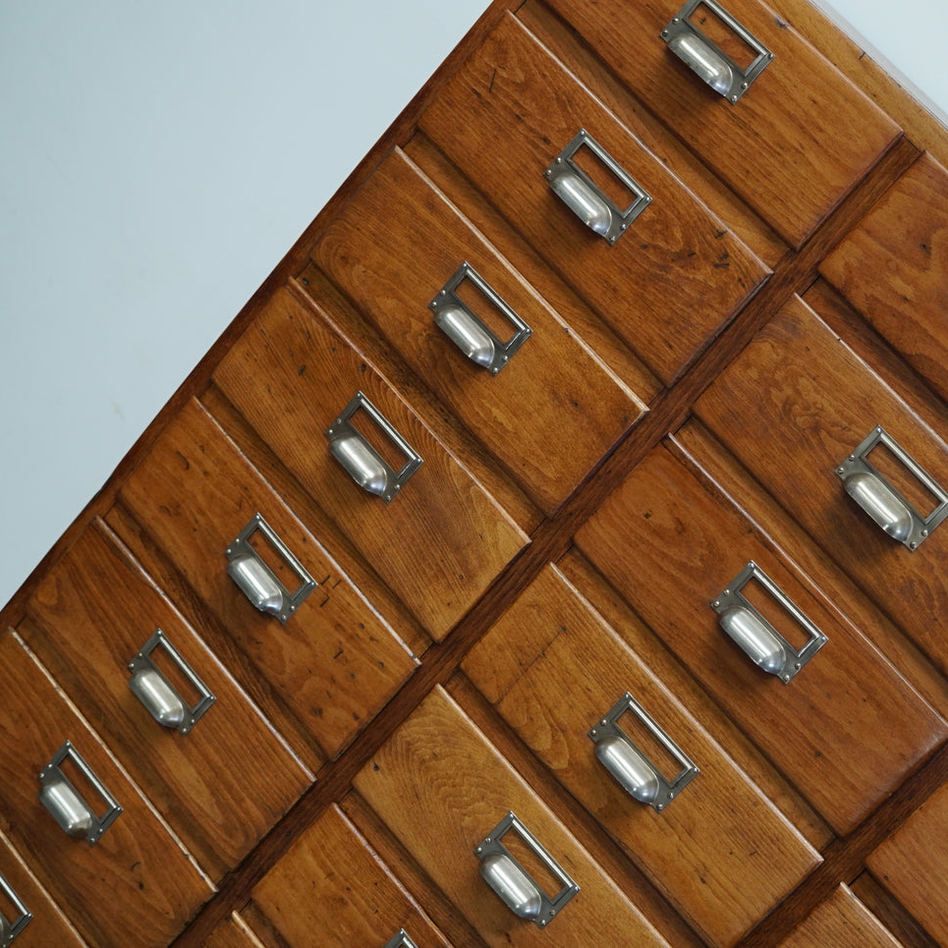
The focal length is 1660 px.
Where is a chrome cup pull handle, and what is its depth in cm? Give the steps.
Position in the image: (637, 759)
Endpoints: (605, 712), (674, 798)
Size in the image = √((674 - 605)² + (798 - 712)²) = 110 px
True size ≈ 7.3 cm
Distance = focal length × true size / size in the image = 1660 × 7.3 / 110 = 110.2 cm
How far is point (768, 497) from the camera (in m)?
1.12
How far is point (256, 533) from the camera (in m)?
1.22
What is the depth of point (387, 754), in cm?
118.2
